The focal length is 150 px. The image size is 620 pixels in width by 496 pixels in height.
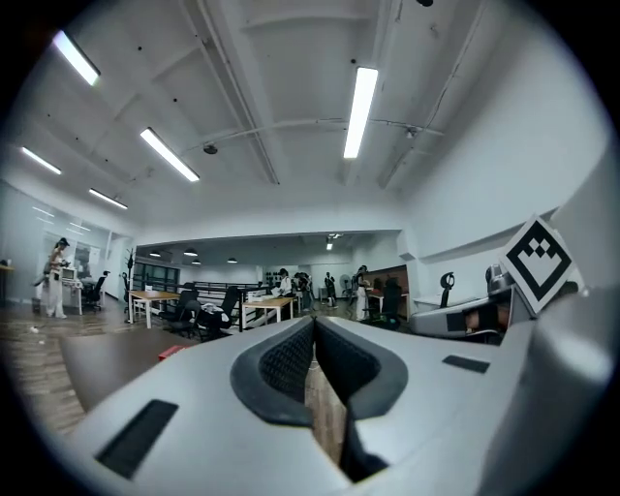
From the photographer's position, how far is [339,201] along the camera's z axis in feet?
9.42

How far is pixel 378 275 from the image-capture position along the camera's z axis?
179.01 inches

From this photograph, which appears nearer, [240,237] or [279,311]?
[279,311]

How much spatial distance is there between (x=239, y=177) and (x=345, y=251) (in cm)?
387.1

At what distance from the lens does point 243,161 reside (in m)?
2.49

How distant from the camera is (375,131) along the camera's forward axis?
1.73m

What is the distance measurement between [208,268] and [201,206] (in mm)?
2412

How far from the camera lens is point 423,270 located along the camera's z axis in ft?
7.86

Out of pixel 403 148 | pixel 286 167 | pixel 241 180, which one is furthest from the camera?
pixel 241 180

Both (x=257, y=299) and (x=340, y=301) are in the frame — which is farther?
(x=340, y=301)

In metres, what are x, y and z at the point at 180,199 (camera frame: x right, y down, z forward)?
(-3.563, -1.352, 3.129)

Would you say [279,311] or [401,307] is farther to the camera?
[401,307]

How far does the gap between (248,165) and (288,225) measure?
1497 mm

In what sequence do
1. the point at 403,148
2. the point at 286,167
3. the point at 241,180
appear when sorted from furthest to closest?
the point at 241,180, the point at 286,167, the point at 403,148

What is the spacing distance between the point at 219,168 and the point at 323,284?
442.1 centimetres

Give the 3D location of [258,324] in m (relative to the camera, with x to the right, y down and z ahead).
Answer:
(-1.222, 1.786, 3.097)

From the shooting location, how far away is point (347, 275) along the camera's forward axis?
4.89 metres

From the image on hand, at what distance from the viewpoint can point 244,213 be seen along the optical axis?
2.92m

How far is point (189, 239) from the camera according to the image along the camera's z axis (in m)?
2.90

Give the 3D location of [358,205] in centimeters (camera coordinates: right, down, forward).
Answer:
(99.0, -86.3, 283.1)

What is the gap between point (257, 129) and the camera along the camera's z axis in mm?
1493

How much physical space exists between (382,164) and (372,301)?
368.5 cm

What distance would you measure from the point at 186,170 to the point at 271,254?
11.668ft
